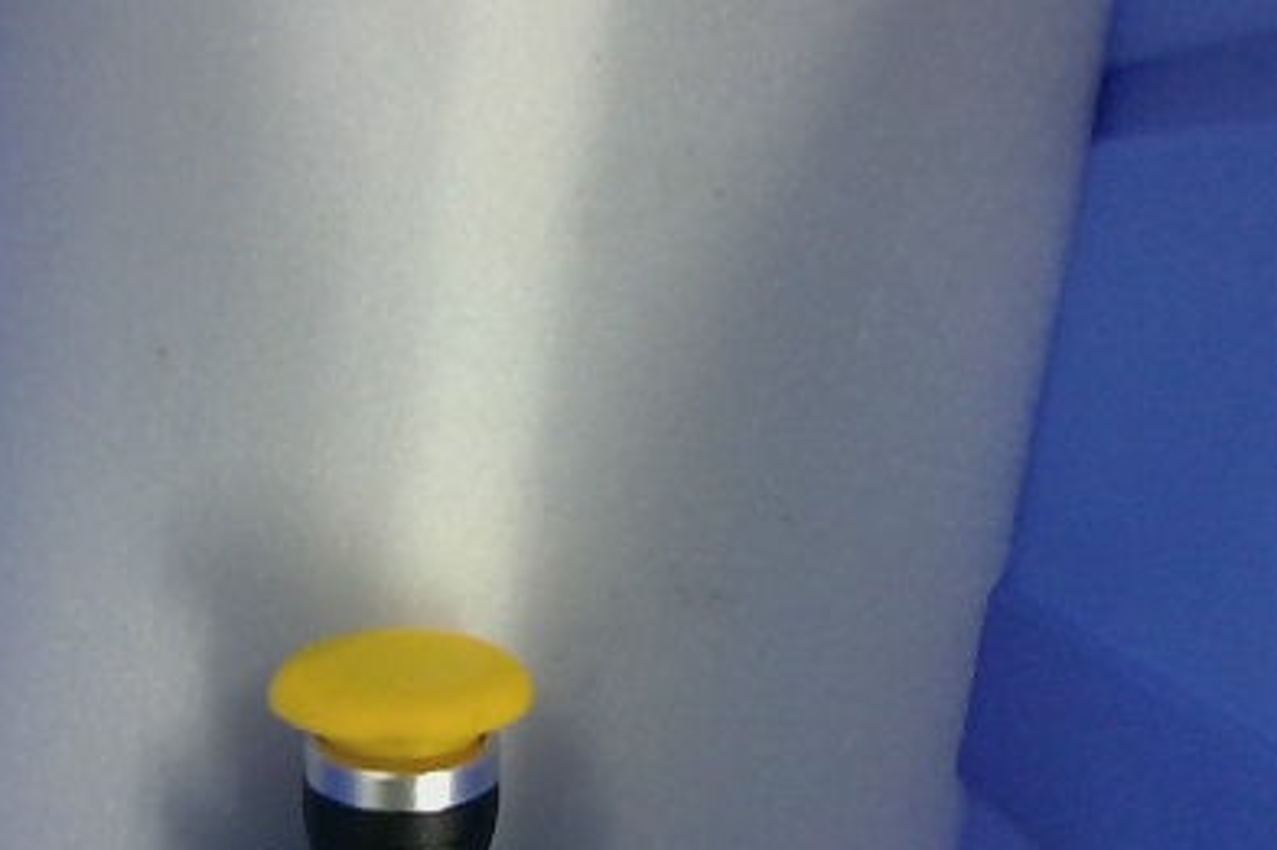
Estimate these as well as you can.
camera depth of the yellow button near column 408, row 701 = 22.3 cm
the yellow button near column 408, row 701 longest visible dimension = 3.8 cm
